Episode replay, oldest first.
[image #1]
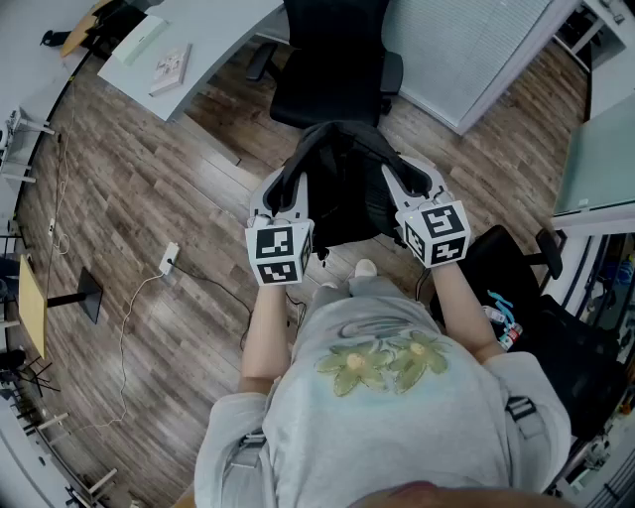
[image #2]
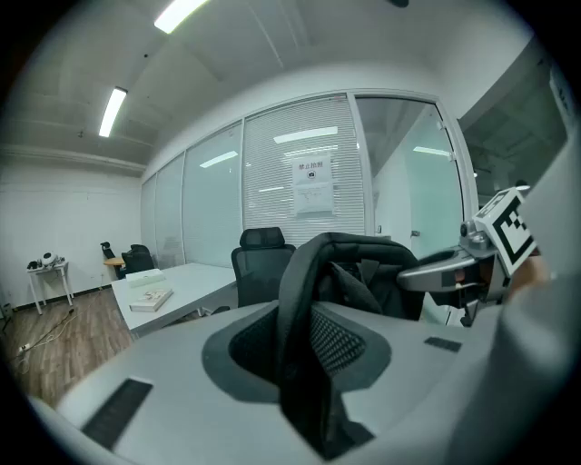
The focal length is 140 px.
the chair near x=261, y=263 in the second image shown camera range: 103.1 centimetres
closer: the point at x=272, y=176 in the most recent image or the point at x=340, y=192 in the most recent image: the point at x=340, y=192 in the most recent image
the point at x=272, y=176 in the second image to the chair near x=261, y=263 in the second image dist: 73.3 centimetres
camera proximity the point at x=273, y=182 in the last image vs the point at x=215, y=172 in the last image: the point at x=273, y=182 in the last image
